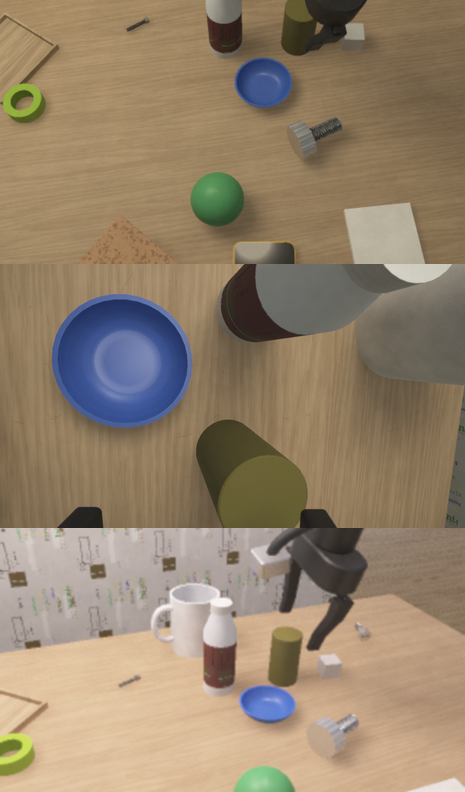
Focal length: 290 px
Between the surface at (417, 328) and the bottle at (308, 296), the one that comes first in depth is the bottle at (308, 296).
Weighing the cylinder at (249, 478) against the mug at (417, 331) for camera distance, the nearer is the cylinder.
The distance between the lens and the surface at (334, 354) is 0.233 m.
The distance between the lens and the bowl at (121, 361) is 0.190 m.
From the bottle at (308, 296) to the cylinder at (249, 478) it is 0.084 m.
